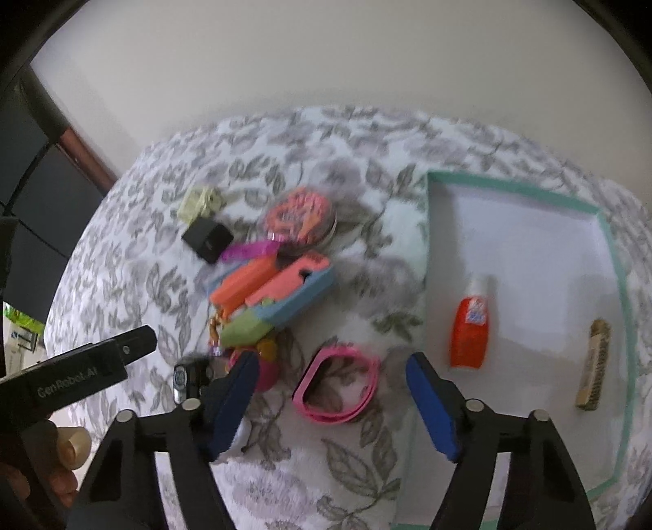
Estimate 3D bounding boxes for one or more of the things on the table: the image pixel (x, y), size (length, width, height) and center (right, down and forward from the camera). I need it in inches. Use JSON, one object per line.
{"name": "colorful toy gun", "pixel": [272, 305], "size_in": [3.8, 2.2, 1.4], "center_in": [-1.5, 1.0, 7.6]}
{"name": "round pink container", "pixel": [302, 219], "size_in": [2.4, 2.3, 1.2], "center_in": [-0.9, -1.5, 9.0]}
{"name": "purple plastic piece", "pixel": [240, 252], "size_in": [2.9, 0.6, 1.4], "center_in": [-2.8, -0.4, 8.8]}

